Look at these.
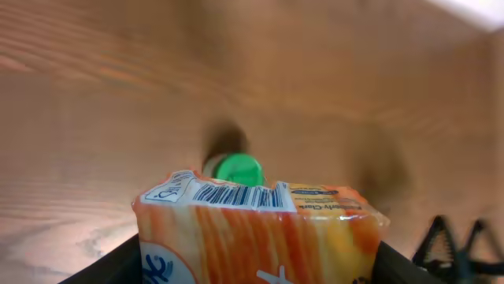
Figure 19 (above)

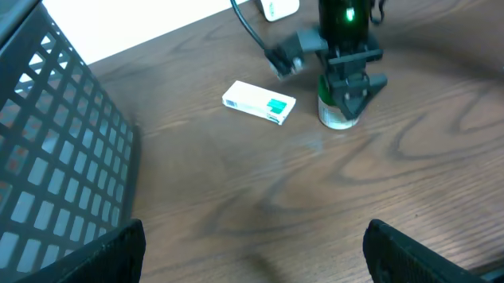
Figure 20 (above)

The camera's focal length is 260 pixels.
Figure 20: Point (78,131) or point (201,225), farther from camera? point (201,225)
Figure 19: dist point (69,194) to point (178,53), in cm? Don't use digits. twenty-four centimetres
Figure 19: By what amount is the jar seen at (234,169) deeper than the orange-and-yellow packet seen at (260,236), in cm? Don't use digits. twenty-six centimetres
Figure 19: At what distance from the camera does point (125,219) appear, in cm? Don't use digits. thirty-five centimetres
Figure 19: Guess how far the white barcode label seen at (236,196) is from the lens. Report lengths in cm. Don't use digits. seven centimetres
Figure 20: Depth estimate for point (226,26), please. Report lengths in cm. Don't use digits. sixty-five centimetres
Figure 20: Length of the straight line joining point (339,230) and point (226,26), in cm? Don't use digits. fifty-four centimetres
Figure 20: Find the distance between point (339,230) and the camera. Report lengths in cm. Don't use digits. thirty-four centimetres
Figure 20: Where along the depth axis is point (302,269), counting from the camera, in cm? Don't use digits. thirty-two centimetres
